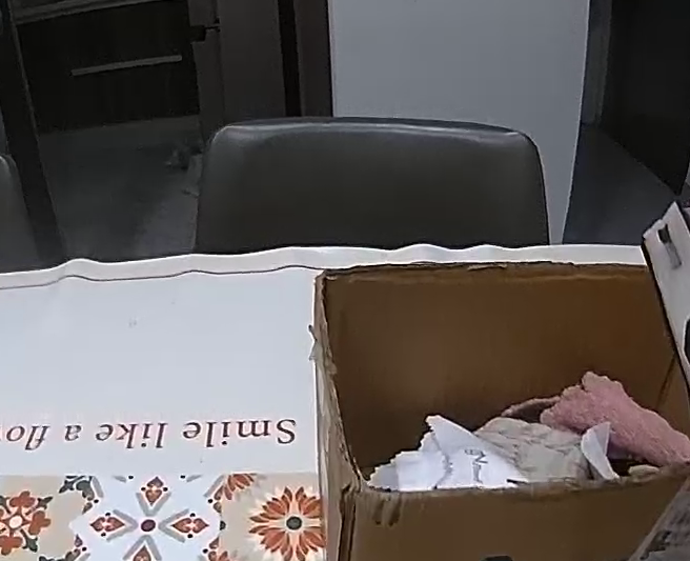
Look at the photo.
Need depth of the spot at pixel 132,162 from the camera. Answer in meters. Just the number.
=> 2.849
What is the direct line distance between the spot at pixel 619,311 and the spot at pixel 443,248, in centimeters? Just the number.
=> 31.5
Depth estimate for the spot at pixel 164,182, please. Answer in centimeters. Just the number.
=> 264.3
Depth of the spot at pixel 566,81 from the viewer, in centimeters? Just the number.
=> 141.8
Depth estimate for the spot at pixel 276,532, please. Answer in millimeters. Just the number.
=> 364
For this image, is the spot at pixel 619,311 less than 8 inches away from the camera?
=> No.
